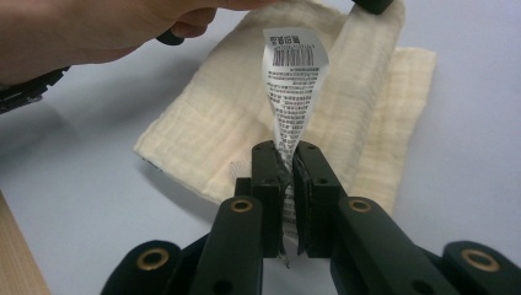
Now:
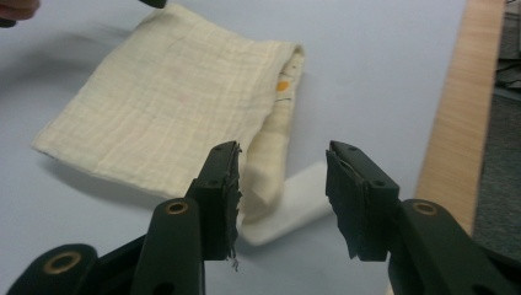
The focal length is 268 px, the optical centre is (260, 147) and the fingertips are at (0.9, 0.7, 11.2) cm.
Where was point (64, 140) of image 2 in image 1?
[170, 148]
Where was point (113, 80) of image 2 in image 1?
[220, 74]
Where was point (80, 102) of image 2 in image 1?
[187, 103]
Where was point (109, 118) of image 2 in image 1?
[219, 123]
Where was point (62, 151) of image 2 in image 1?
[167, 162]
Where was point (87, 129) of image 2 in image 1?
[195, 136]
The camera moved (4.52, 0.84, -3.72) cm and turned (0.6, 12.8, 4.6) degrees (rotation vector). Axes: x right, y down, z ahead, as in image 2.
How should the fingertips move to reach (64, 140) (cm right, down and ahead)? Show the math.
Same point in image 1: (170, 148)
Lens distortion: small
With the camera's turn undone = (170, 148) rotated by (-0.6, -12.8, -4.6) degrees = (97, 162)
Shift in x = 97 - 64 = 33 px
Pixels from centre = 97 - 260 = -163 px
Depth = (focal length · move right - pixels from centre · move ahead) / shift = (268 · 4.52 - (-163) · (-3.72)) / 33 = (1211.36 - 606.36) / 33 = 605 / 33 = 18.3 cm
Right of the camera = (x - centre x) · depth / focal length = (64 - 260) · 18.3 / 268 = -13.4 cm
Down from the camera = (y - centre y) · depth / focal length = (140 - 147) · 18.3 / 268 = -0.5 cm
Offset = (right, down, depth) - fingertips = (-13.4, -0.5, 18.3) - (0.9, 0.7, 11.2) = (-14.3, -1.2, 7.1) cm
Between the fingers? no
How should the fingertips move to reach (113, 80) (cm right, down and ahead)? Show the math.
Same point in image 1: (220, 74)
Lens distortion: small
With the camera's turn undone = (220, 74) rotated by (-0.6, -12.8, -4.6) degrees = (150, 79)
Shift in x = 150 - 113 = 37 px
Pixels from centre = 150 - 260 = -110 px
Depth = (focal length · move right - pixels from centre · move ahead) / shift = (268 · 4.52 - (-110) · (-3.72)) / 37 = (1211.36 - 409.2) / 37 = 802.16 / 37 = 21.7 cm
Right of the camera = (x - centre x) · depth / focal length = (113 - 260) · 21.7 / 268 = -11.9 cm
Down from the camera = (y - centre y) · depth / focal length = (80 - 147) · 21.7 / 268 = -5.4 cm
Offset = (right, down, depth) - fingertips = (-11.9, -5.4, 21.7) - (0.9, 0.7, 11.2) = (-12.8, -6.1, 10.5) cm
Between the fingers? no
